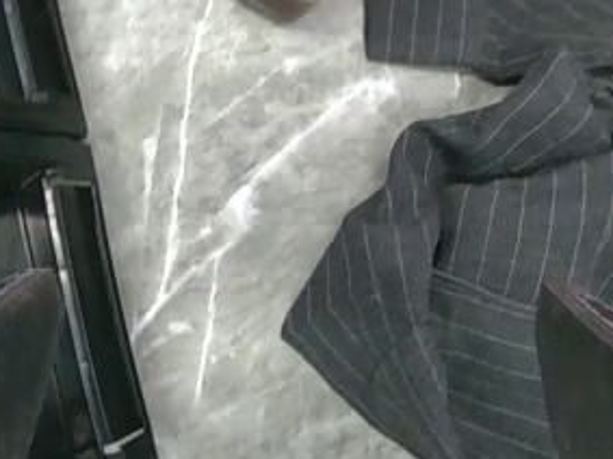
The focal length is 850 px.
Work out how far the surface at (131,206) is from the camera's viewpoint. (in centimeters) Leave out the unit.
34
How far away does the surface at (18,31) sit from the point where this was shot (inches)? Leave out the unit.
11
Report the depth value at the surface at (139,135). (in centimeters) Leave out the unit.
34
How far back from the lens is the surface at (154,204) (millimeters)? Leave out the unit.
343
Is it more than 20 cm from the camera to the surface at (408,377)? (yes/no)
yes
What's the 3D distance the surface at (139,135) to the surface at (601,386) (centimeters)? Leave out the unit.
26
